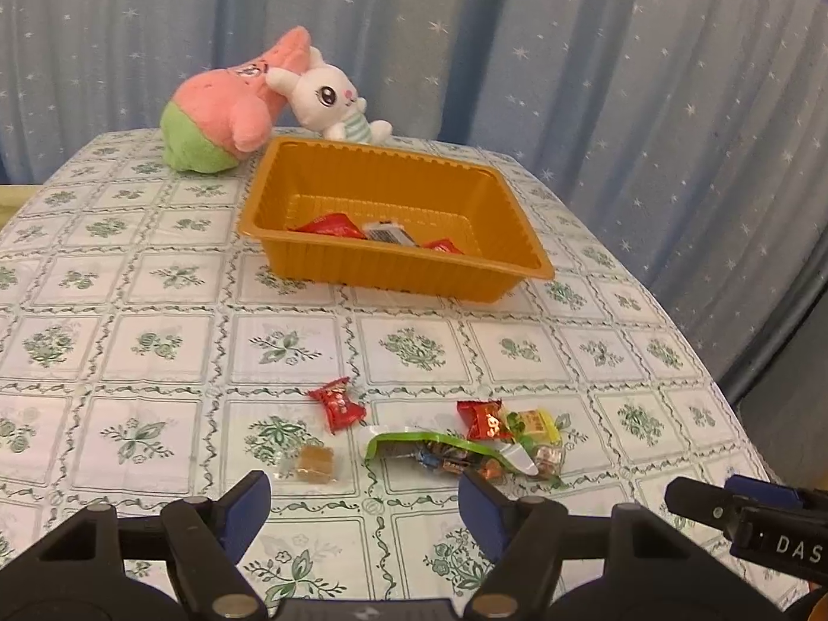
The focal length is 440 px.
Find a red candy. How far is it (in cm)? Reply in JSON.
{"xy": [337, 404], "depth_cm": 28.1}
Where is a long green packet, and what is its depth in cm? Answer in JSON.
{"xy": [438, 451], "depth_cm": 26.0}
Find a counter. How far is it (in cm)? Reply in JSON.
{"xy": [82, 329], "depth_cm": 30.6}
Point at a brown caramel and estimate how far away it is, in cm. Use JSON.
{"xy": [313, 462], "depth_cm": 25.7}
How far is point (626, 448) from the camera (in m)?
0.312
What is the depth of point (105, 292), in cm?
33.7
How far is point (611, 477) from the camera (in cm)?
29.1
